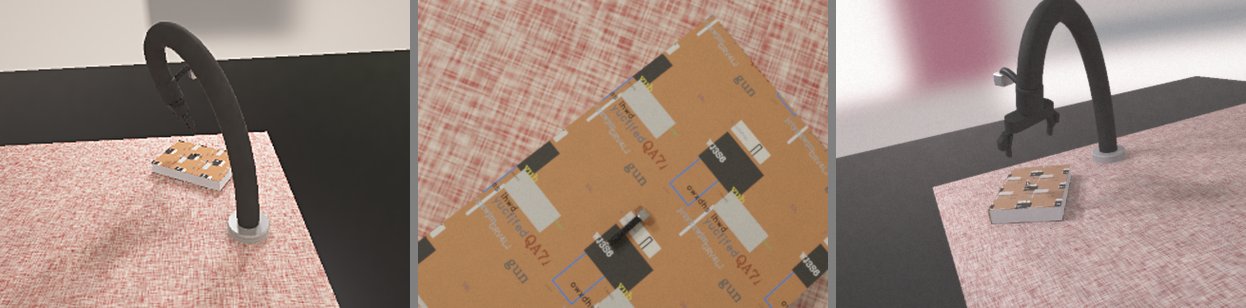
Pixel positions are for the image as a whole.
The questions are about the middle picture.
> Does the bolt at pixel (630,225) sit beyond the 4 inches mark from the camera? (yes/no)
Yes
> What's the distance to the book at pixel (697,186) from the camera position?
Somewhere near 21.7 centimetres.
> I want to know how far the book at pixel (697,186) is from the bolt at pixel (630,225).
roughly 4.0 centimetres
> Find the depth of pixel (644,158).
About 21.8 centimetres from the camera.
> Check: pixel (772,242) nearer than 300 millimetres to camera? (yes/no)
Yes
